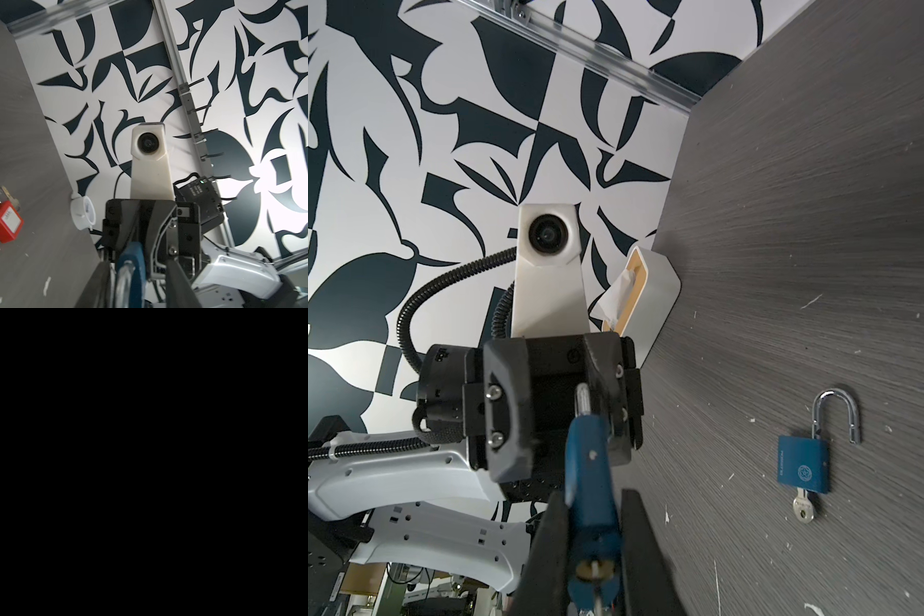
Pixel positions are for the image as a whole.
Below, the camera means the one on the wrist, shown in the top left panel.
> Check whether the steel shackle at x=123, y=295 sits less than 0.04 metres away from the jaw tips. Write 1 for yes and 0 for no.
1
